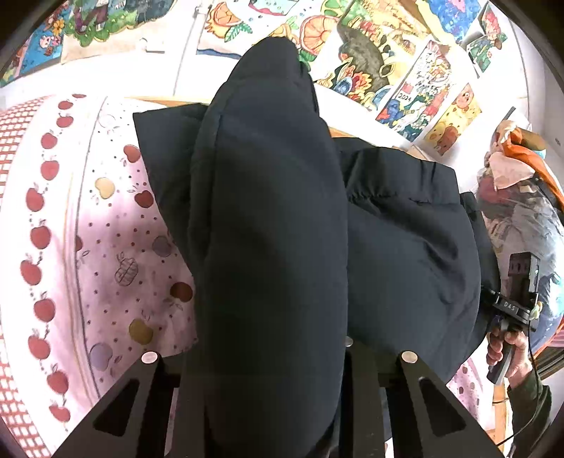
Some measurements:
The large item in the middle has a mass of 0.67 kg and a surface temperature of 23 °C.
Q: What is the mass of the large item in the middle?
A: 0.67 kg
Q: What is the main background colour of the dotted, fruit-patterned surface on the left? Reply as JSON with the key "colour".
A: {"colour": "pink"}
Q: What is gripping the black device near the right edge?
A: A person's hand
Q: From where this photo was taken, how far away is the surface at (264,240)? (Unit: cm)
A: Estimated at 6.9 centimetres.
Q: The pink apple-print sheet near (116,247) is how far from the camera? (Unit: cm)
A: Somewhere near 12.7 centimetres.
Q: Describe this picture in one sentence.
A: A large black item fills the middle of a wide-angle view, with a patterned pink surface beneath it, colorful printed pictures behind it, and a hand holding a black device at the right.
